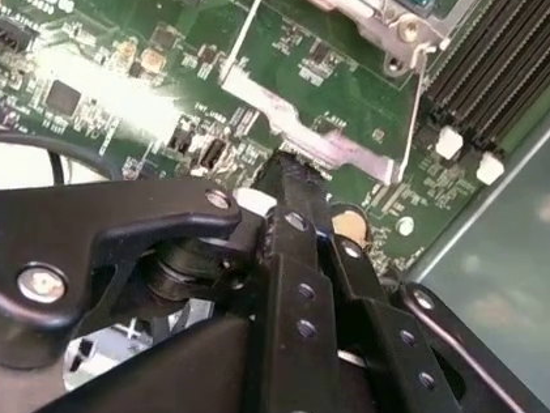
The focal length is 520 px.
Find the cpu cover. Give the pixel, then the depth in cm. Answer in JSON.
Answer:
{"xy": [369, 8], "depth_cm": 17.9}

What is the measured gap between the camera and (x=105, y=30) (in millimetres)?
182

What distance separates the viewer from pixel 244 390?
7.1 centimetres

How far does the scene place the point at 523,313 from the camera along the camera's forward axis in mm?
229

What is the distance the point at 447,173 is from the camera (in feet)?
0.707

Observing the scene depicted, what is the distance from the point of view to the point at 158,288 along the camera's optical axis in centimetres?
10.8

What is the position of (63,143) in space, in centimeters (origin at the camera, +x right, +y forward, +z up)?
(-8.0, 19.2, 2.4)

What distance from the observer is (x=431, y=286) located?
0.727 feet

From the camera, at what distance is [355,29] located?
18.8 cm

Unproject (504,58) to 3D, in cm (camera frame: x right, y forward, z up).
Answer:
(8.4, 19.3, 5.4)

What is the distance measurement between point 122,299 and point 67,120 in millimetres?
118

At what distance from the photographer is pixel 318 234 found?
13.5cm

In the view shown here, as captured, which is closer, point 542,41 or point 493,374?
point 493,374

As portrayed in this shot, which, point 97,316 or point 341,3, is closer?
point 97,316

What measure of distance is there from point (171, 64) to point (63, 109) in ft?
0.148

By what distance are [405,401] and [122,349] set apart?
0.326ft

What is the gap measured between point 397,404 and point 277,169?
93mm

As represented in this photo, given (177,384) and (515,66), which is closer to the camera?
(177,384)
